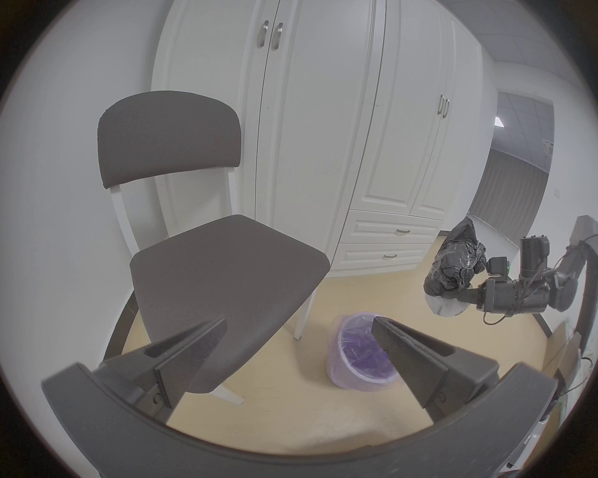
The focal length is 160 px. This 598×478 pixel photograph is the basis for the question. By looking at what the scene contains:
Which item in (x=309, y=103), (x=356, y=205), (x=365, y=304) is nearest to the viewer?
(x=309, y=103)

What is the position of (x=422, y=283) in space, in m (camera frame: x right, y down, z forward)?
(0.913, 0.323, 0.977)

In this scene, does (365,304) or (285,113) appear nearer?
(285,113)

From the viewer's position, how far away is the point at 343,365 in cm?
34.6

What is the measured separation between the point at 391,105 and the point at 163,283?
0.89m

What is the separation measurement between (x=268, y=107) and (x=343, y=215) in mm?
524

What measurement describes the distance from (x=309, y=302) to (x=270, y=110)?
0.62 meters

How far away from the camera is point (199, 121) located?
0.31 metres

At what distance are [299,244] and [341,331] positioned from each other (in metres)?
0.29

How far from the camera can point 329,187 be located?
622 millimetres

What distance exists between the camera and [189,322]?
0.662ft

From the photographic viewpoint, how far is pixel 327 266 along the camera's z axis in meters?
0.37

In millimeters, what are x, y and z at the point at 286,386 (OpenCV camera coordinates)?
(-38, 518, 439)

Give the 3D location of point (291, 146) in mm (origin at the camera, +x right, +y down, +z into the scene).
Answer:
(-21, -322, 511)

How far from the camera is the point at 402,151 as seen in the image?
0.57 metres

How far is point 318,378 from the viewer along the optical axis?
18.75 inches

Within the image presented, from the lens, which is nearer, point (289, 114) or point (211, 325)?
point (211, 325)

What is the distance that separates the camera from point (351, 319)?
18.03 inches

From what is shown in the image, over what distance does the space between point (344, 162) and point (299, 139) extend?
0.20 metres

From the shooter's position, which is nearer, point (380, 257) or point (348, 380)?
point (348, 380)

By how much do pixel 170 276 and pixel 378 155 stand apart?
0.78m

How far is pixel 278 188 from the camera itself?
591 mm

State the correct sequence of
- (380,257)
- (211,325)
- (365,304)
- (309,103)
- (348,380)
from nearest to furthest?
1. (211,325)
2. (348,380)
3. (309,103)
4. (365,304)
5. (380,257)
